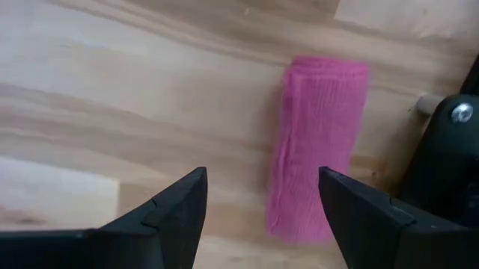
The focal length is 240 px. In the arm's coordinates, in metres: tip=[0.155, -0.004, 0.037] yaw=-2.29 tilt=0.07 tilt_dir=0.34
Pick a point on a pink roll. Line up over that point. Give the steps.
Pink roll: pixel (318, 149)
Spot straight below the gripper: (265, 135)
Gap right in the image ≈ 0.030 m
Gap up in the image ≈ -0.001 m
Image right, in the arm's axes = (cos(yaw), sin(yaw)) = (cos(-2.29), sin(-2.29)) = (-0.659, -0.752)
Image up, in the arm's axes = (-sin(yaw), cos(yaw)) = (0.752, -0.659)
Move = gap right × image right + gap up × image up = 0.030 × (-0.659, -0.752) + (-0.001) × (0.752, -0.659) = (-0.021, -0.022) m
New position = tip + move = (0.155, -0.004) + (-0.021, -0.022) = (0.134, -0.026) m
Length of the move = √((-0.021)² + (-0.022)²) = 0.030 m
Lined up to begin with (within 0.02 m)? 0.030 ≥ 0.02, so no
